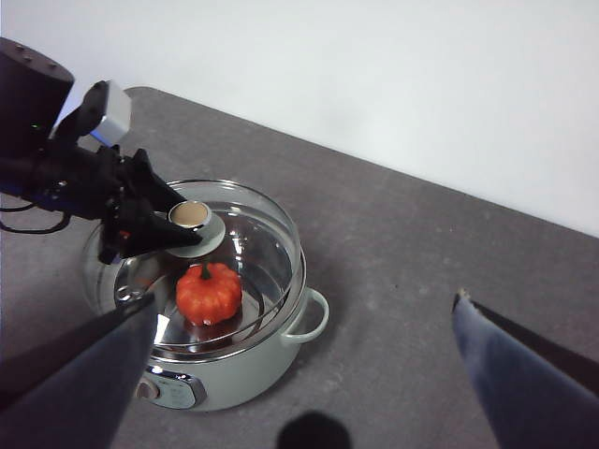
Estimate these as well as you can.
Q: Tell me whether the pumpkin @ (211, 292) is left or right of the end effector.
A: left
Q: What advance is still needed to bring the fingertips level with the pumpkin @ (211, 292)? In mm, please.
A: 335 millimetres
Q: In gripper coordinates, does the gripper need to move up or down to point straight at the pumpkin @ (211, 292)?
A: down
